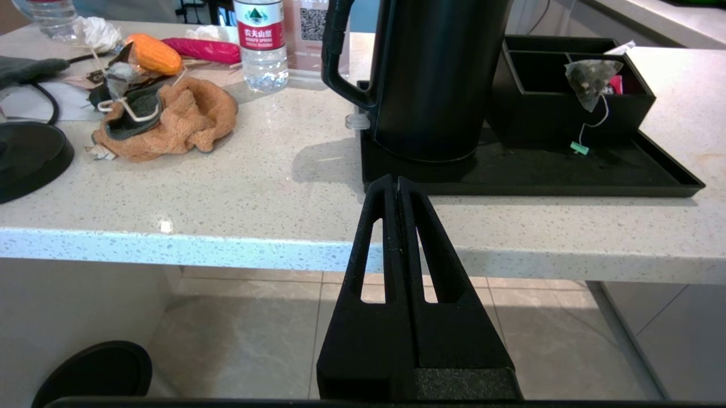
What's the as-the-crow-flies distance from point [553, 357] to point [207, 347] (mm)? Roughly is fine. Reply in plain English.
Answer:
approx 1047mm
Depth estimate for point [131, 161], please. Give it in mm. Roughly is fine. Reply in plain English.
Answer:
It's about 391mm away.
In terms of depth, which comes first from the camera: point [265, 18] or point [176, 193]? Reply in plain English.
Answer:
Point [176, 193] is closer to the camera.
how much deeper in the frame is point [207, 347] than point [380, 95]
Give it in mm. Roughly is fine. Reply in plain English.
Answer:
I'd say 702mm.
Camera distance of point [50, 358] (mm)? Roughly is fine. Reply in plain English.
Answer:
It's 753mm away.
